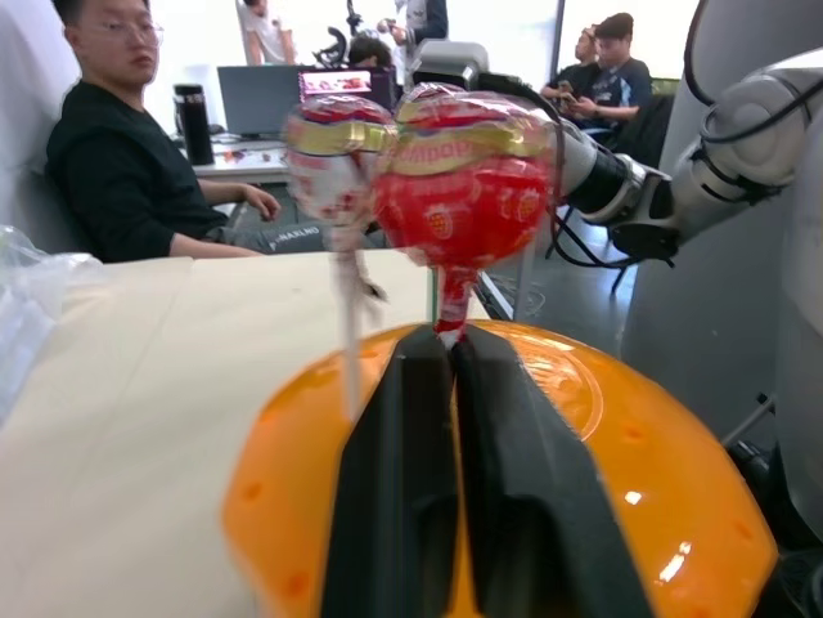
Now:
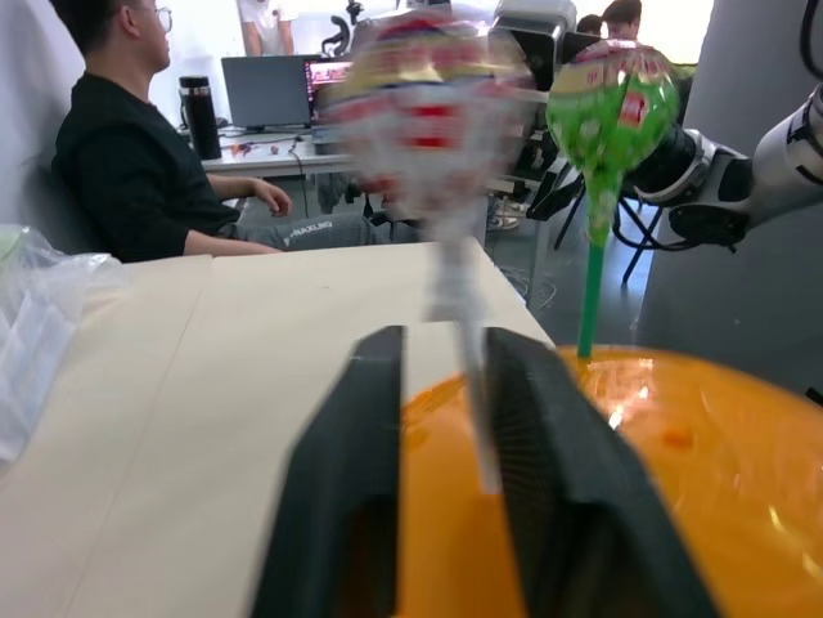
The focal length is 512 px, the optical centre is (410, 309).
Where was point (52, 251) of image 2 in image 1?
[34, 250]
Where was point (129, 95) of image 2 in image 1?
[120, 103]
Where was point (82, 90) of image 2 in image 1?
[76, 98]
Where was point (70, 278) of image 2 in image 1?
[50, 276]
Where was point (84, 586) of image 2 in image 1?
[41, 555]
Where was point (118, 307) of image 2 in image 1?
[98, 305]
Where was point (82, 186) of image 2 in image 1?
[73, 189]
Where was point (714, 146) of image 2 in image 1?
[643, 169]
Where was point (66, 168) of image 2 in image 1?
[57, 171]
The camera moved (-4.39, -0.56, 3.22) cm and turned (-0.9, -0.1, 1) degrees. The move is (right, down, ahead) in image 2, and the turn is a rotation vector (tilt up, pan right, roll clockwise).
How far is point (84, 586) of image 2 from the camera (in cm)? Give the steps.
In image 1: (41, 555)
Lens distortion: small
Corrected for the turn = (41, 555) rotated by (0.9, 0.1, -1) degrees = (49, 551)
Disparity in x = 49 - 84 = -35 px
Pixels from centre = 49 - 410 = -361 px
Depth = (focal length * move right - pixels from centre * move ahead) / disparity = (512 * (-4.39) - (-361) * 3.22) / (-35) = (-2247.68 - (-1162.42)) / (-35) = -1085.26 / (-35) = 31.0 cm
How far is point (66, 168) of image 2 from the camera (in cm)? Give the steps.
In image 1: (57, 171)
Lens distortion: small
Corrected for the turn = (57, 171) rotated by (0.9, 0.1, -1) degrees = (54, 169)
Disparity in x = 54 - 66 = -12 px
Pixels from centre = 54 - 410 = -356 px
Depth = (focal length * move right - pixels from centre * move ahead) / disparity = (512 * (-4.39) - (-356) * 3.22) / (-12) = (-2247.68 - (-1146.32)) / (-12) = -1101.36 / (-12) = 91.8 cm
